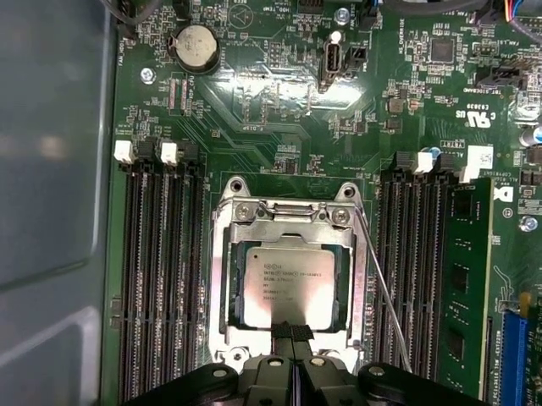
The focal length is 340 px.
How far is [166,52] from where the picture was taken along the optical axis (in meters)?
0.17

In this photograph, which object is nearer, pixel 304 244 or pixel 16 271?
pixel 16 271

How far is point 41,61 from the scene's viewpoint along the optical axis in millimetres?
115

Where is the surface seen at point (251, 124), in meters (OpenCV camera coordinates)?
(-0.009, -0.041, 0.166)

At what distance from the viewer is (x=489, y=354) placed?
16.9cm

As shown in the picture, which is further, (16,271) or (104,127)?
(104,127)

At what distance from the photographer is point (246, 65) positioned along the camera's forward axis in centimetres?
16.5

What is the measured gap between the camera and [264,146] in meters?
0.17

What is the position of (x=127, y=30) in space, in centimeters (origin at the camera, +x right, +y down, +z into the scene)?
(-6.8, -8.5, 15.8)

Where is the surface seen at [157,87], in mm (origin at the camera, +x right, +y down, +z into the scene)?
(-56, -59, 165)

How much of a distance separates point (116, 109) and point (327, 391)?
15.3cm

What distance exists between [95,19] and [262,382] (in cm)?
16.4

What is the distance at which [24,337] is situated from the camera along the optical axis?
11.4cm

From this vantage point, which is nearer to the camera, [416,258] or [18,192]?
[18,192]

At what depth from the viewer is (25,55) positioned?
0.11 m

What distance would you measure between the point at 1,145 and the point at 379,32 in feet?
0.55

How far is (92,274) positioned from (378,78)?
0.551ft

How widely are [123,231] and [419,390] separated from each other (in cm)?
13.9

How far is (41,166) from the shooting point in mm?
118

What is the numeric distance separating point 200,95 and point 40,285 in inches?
4.21

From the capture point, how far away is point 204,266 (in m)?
0.16
